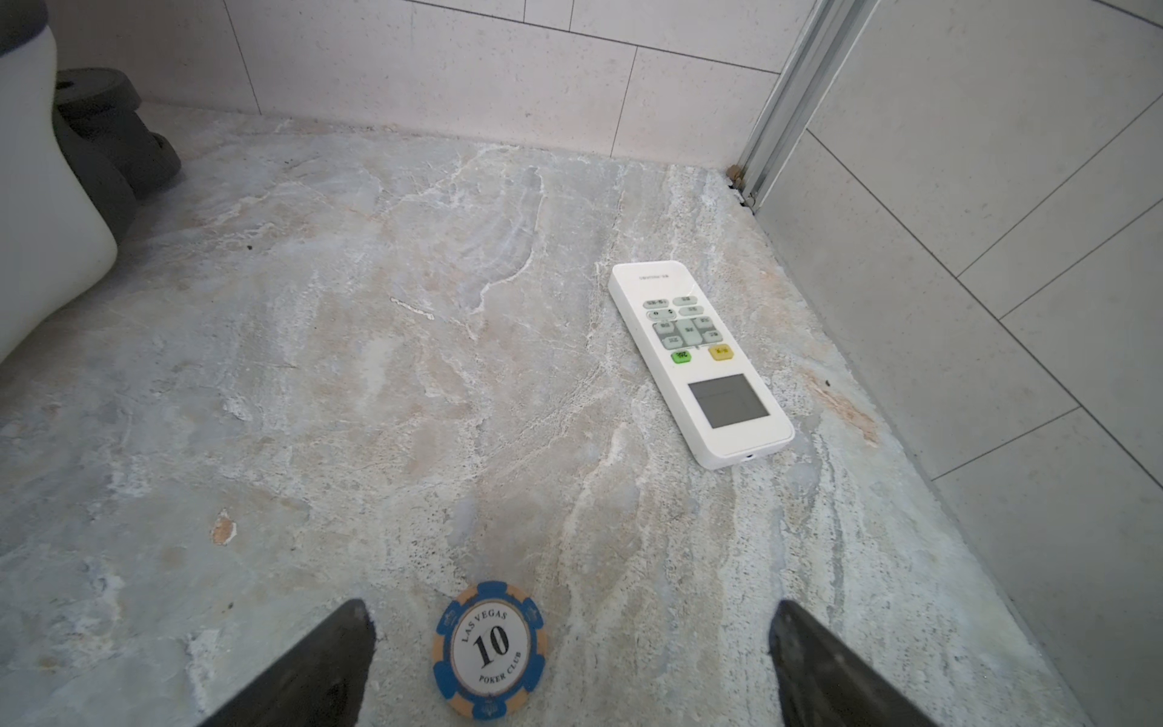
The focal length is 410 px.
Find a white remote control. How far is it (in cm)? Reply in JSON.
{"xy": [728, 415], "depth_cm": 21.0}
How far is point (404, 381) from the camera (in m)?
0.207
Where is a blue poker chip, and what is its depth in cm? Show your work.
Pixel: (490, 644)
Endpoints: (432, 650), (546, 650)
Apparent span = 546 - 432 = 114 px
Actual span ≈ 4.1 cm
Distance from the camera = focal length × actual span / apparent span = 410 × 4.1 / 114 = 14.7 cm
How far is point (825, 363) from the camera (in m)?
0.275
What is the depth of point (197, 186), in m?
0.259
